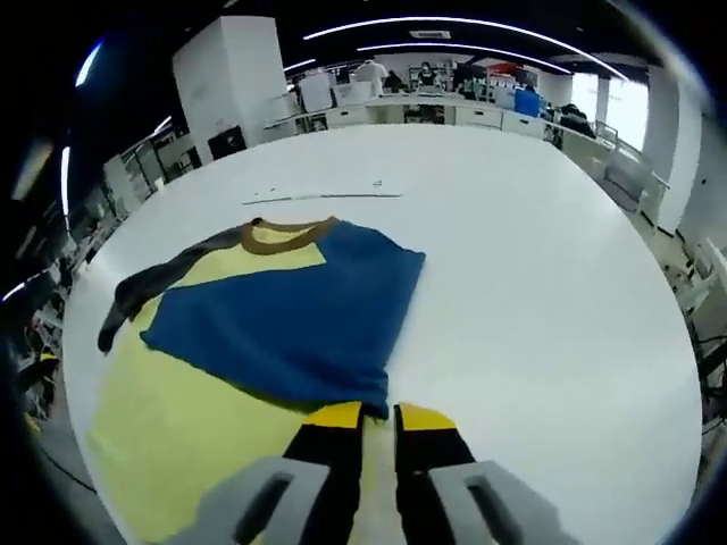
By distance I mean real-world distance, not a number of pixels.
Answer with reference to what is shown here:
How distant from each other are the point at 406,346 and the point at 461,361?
1.58 inches

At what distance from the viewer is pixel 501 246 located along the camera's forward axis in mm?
217

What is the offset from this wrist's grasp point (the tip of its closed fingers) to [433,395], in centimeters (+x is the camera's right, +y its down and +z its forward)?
(2.6, 1.0, 0.9)

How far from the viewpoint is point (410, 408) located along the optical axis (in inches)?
3.85

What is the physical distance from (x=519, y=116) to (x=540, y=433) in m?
2.241

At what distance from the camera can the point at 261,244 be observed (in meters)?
0.259

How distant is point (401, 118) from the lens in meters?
3.366

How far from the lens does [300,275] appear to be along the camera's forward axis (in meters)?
0.210

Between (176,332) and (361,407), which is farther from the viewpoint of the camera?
(176,332)

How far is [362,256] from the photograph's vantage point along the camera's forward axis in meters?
0.221

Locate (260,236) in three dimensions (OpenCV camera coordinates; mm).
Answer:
(-141, -68, 270)

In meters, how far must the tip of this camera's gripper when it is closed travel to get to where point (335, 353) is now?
0.045

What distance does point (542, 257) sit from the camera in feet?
0.660

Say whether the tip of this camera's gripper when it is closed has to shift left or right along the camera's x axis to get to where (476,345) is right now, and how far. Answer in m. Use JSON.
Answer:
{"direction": "right", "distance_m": 0.061}

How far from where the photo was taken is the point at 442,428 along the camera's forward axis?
0.080m

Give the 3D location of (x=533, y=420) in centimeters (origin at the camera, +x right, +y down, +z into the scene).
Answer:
(10.1, 8.3, 11.1)

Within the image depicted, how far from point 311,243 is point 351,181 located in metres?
0.165

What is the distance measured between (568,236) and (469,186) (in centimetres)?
15.8

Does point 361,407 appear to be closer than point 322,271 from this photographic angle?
Yes

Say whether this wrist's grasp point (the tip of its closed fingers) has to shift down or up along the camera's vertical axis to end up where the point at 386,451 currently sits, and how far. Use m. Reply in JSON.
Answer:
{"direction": "down", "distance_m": 0.034}

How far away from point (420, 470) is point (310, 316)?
0.139 m

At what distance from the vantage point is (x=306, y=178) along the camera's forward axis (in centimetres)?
39.2

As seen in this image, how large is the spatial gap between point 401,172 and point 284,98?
2.360m

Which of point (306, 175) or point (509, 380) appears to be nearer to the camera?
point (509, 380)

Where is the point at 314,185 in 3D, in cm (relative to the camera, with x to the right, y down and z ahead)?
(-10.0, -17.5, 36.2)

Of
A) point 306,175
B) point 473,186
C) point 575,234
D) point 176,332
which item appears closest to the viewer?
point 176,332

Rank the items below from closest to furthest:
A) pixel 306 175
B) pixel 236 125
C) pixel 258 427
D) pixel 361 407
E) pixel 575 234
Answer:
pixel 361 407 → pixel 258 427 → pixel 575 234 → pixel 306 175 → pixel 236 125
